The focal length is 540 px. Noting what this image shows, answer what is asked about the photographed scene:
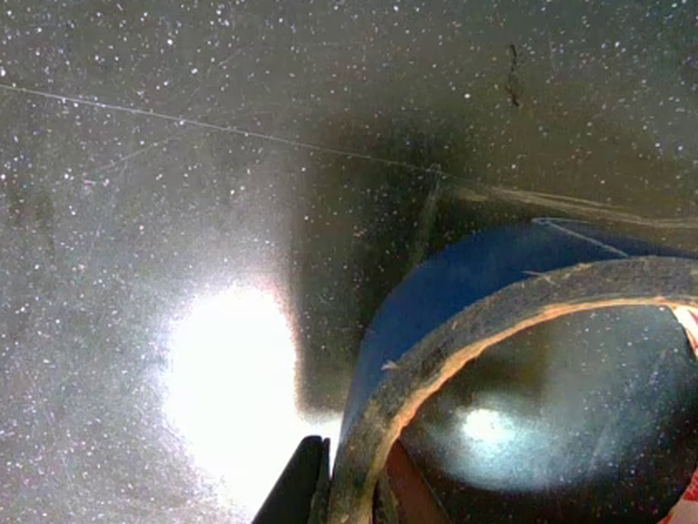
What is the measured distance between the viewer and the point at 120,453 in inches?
5.80

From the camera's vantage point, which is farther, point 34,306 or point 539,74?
point 34,306

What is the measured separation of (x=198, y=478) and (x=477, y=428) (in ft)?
0.25

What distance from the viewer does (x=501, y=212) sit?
0.12 meters

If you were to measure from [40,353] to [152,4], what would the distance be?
0.10 m

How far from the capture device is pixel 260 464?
143 mm

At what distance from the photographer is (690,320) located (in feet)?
0.39

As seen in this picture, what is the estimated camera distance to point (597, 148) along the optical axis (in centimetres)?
12.0

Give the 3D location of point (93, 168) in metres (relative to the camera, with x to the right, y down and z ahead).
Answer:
(-0.065, -0.024, 0.138)

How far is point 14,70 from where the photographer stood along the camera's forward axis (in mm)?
139

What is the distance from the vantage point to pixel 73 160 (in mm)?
139

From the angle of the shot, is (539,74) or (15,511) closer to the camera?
(539,74)

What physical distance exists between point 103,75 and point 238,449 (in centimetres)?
10.1

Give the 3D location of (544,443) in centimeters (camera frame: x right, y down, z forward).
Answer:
(4.8, 4.4, 13.0)

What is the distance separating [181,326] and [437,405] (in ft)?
0.22

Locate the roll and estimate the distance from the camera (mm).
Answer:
[487,300], 77 mm

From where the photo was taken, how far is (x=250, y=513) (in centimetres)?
14.6
